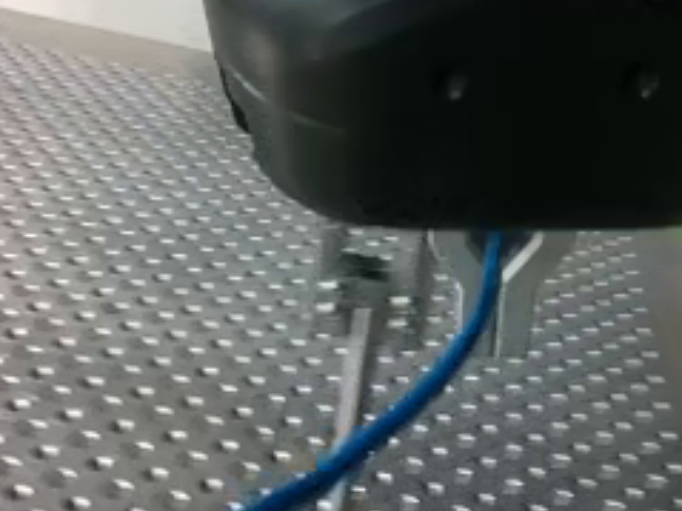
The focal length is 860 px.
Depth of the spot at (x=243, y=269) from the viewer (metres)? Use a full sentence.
From the viewpoint of this photo, the spot at (x=243, y=269) is 0.441 metres away.
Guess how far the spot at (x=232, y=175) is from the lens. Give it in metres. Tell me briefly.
The depth at the spot at (x=232, y=175) is 0.526 metres.
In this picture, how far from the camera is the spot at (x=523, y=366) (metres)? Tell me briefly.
The spot at (x=523, y=366) sits 0.397 metres from the camera.
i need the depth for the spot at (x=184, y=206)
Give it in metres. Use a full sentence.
The camera sees the spot at (x=184, y=206) at a depth of 0.489 metres.
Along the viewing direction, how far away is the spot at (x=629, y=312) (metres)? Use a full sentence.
The spot at (x=629, y=312) has a depth from the camera of 0.450 metres.
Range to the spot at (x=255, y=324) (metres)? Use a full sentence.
From the viewpoint of this photo, the spot at (x=255, y=324) is 0.403 metres away.
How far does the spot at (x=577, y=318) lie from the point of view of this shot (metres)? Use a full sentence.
From the lens, the spot at (x=577, y=318) is about 0.439 metres away.
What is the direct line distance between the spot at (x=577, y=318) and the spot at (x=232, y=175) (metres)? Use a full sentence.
A straight line from the spot at (x=577, y=318) to the spot at (x=232, y=175) would be 0.220 metres long.
